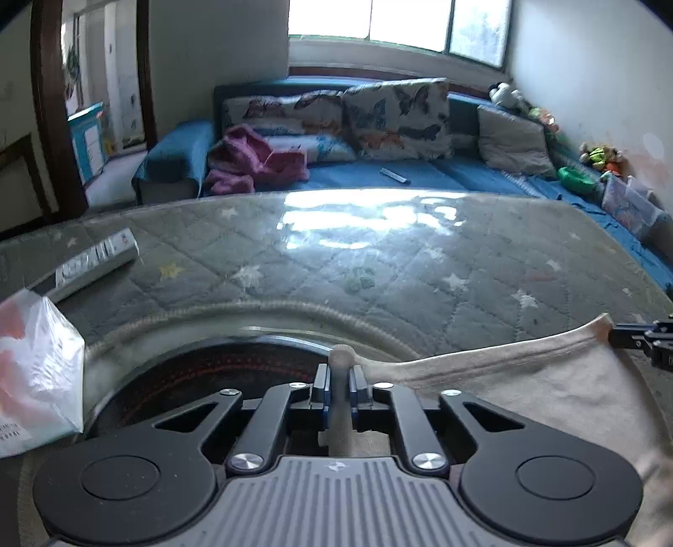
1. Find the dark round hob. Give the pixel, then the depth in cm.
(210,370), 18.9 cm
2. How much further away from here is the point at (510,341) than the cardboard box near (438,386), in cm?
not found
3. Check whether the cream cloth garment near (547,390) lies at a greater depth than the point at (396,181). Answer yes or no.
no
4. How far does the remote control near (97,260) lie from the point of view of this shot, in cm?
23.9 cm
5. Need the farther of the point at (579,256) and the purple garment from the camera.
the purple garment
